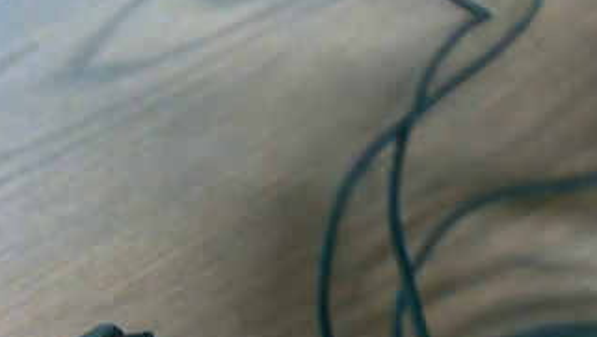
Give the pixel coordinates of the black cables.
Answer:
(477, 10)

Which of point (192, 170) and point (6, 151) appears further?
point (6, 151)

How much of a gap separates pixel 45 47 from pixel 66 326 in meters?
0.179

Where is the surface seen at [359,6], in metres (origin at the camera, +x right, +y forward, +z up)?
(0.036, 0.343, 0.093)

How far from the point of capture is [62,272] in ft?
1.040

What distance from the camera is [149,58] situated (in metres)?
0.367

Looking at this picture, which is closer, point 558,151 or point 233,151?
point 558,151

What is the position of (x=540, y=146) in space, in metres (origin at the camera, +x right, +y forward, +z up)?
(0.115, 0.275, 0.011)

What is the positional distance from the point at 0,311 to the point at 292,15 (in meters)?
0.212

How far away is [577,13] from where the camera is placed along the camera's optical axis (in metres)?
0.301

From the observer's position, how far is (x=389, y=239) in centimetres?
27.6

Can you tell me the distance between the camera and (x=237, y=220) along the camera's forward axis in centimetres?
30.3

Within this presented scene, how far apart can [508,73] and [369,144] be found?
0.081m

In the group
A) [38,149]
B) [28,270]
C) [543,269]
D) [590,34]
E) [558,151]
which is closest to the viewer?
[543,269]

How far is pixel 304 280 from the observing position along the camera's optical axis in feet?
0.916

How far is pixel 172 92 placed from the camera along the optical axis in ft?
1.151

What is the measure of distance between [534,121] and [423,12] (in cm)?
9.3

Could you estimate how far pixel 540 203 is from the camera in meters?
0.263
